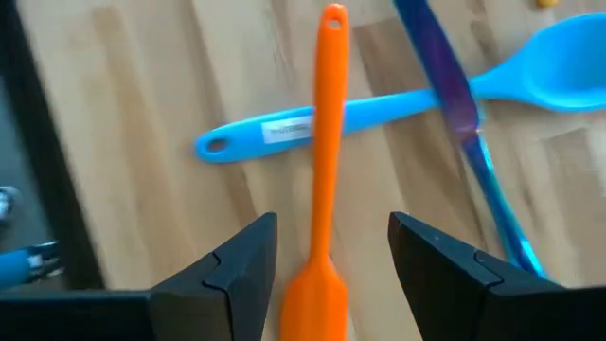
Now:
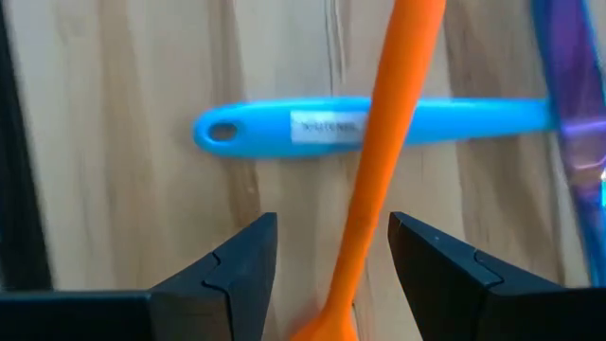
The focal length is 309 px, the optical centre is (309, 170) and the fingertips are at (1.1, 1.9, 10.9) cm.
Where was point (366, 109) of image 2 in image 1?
[312, 113]
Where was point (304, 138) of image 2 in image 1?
[273, 140]
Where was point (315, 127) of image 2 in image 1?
[280, 131]
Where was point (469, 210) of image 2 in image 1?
[401, 174]
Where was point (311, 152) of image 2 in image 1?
[280, 149]
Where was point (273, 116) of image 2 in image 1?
[249, 128]
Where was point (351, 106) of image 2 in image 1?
[302, 113]
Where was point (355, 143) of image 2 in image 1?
[310, 137]
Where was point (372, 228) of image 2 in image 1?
[331, 197]
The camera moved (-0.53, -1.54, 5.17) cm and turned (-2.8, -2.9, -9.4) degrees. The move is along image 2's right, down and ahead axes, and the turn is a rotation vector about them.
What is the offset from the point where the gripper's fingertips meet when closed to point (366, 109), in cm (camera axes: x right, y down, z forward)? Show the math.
Match in image 1: (312, 113)
Lens distortion: small
Corrected for the turn = (312, 113) rotated by (2.8, 2.9, 9.4) degrees = (338, 100)
Disparity in x = 338 - 366 = -28 px
Pixels from centre = 338 - 309 = 29 px
Depth = (focal length × move right - pixels from centre × move ahead) / disparity = (309 × (-0.53) - 29 × 5.17) / (-28) = (-163.77 - 149.93) / (-28) = -313.7 / (-28) = 11.2 cm
Right of the camera = (x - centre x) × depth / focal length = (366 - 309) × 11.2 / 309 = 2.1 cm
Down from the camera = (y - centre y) × depth / focal length = (109 - 170) × 11.2 / 309 = -2.2 cm
Offset = (right, down, depth) - fingertips = (2.1, -2.2, 11.2) - (1.1, 1.9, 10.9) = (1.0, -4.1, 0.3) cm
Is that point where the fingertips would close? no
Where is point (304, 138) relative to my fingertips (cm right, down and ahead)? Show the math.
Match in image 1: (273, 140)
Lens distortion: small, but there's too little parallax to triangulate reliably
Depth ≈ 11.9 cm
Right of the camera = (x - centre x) × depth / focal length = (304 - 309) × 11.9 / 309 = -0.2 cm
Down from the camera = (y - centre y) × depth / focal length = (138 - 170) × 11.9 / 309 = -1.2 cm
Offset = (right, down, depth) - fingertips = (-0.2, -1.2, 11.9) - (1.1, 1.9, 10.9) = (-1.3, -3.1, 1.0) cm
Is that point where the fingertips would close? no
